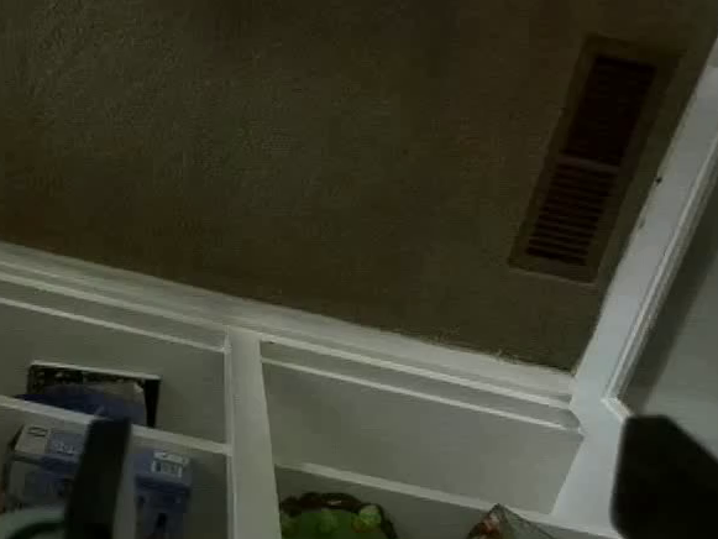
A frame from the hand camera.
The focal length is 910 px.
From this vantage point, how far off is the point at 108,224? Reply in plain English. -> Roughly 130 centimeters.
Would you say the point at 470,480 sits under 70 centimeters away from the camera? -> Nope
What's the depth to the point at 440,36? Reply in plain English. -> It's about 130 centimeters away.
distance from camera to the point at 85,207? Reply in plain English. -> Roughly 129 centimeters from the viewpoint.
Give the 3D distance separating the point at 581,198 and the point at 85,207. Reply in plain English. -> It comes to 72 centimeters.
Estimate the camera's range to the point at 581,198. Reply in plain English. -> The point at 581,198 sits about 140 centimeters away.
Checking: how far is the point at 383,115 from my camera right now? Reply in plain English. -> The point at 383,115 sits about 132 centimeters away.
